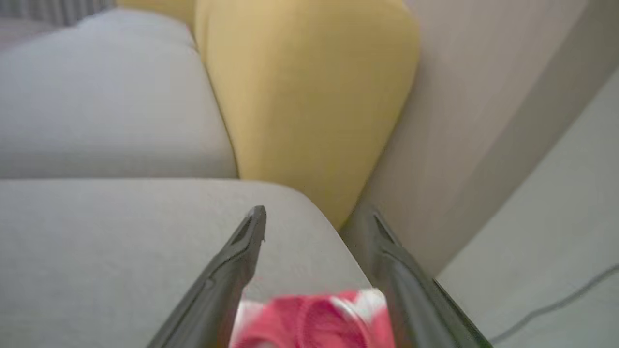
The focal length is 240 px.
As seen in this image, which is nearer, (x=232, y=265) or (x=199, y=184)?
(x=232, y=265)

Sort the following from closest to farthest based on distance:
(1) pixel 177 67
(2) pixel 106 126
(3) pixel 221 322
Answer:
1. (3) pixel 221 322
2. (2) pixel 106 126
3. (1) pixel 177 67

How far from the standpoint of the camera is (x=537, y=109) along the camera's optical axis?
0.329m

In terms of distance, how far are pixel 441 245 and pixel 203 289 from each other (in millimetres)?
502

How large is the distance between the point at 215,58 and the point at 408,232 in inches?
35.01

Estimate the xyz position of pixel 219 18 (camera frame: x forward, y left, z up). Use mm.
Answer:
(851, 332, 639)

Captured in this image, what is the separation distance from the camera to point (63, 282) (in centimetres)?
17.5

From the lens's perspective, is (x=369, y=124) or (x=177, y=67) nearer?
(x=369, y=124)

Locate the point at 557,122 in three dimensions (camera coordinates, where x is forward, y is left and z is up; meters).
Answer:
(0.338, -0.368, 0.106)

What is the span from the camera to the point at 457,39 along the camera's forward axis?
403 millimetres

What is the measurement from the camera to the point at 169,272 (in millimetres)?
210

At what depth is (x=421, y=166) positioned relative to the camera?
47.6cm

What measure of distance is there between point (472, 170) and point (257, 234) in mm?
438

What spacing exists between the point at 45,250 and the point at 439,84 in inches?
22.88

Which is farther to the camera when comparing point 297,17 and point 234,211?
point 297,17

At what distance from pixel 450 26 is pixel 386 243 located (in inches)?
19.94

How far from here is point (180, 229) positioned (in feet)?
0.830

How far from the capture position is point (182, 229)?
0.254m

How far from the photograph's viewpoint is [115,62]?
648 millimetres

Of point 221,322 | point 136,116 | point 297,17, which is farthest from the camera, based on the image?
point 136,116

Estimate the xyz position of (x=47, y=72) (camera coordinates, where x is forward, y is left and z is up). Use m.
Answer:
(0.488, 0.579, 0.268)

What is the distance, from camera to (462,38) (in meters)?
0.397

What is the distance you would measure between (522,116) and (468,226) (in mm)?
209
